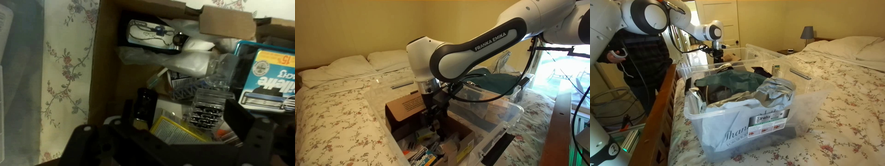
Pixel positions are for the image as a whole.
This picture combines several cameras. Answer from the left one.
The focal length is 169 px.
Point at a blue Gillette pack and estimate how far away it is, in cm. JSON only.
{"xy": [272, 80], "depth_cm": 21.6}
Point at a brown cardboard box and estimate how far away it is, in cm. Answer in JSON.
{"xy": [101, 69], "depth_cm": 23.1}
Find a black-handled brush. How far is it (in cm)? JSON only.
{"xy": [145, 103], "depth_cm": 27.7}
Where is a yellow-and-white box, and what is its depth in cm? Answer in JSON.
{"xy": [177, 133], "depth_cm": 25.1}
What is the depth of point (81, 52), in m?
0.29
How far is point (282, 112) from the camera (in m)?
0.23
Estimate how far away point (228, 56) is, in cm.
21.7
